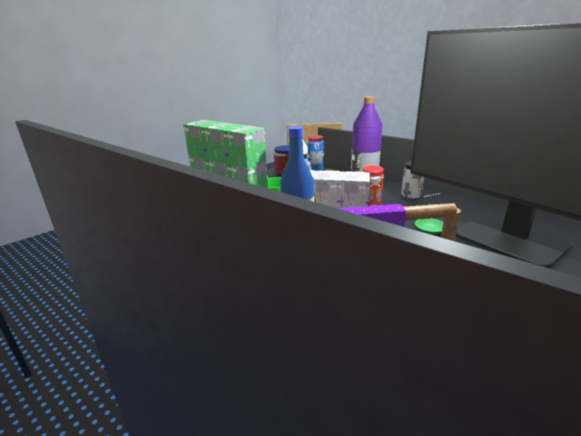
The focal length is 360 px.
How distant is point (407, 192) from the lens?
1.14 meters

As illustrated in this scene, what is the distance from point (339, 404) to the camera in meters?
0.39

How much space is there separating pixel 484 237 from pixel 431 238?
72.7 centimetres

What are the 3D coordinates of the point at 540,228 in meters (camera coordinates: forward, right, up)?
(0.940, 0.661, -0.028)

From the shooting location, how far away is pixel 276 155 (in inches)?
54.28

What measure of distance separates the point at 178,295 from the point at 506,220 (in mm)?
798

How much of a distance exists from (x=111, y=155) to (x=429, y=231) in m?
0.74

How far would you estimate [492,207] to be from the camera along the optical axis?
1065 mm

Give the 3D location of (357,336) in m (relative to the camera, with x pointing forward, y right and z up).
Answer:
(0.334, 0.063, -0.111)

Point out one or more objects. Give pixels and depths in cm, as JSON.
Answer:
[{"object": "bottle", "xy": [366, 137], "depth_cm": 105.6}, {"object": "jar", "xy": [315, 152], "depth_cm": 136.1}, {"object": "bowl", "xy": [429, 225], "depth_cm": 96.4}]

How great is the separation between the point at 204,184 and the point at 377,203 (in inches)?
27.30

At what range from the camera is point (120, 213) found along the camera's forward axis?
59.5 centimetres

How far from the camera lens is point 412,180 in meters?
1.11

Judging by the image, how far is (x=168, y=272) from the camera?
555 millimetres

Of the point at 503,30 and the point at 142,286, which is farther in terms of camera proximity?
the point at 503,30

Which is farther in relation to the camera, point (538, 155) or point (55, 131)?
point (538, 155)

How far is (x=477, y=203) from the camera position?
3.583 ft

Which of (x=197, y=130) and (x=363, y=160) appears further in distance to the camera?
(x=363, y=160)
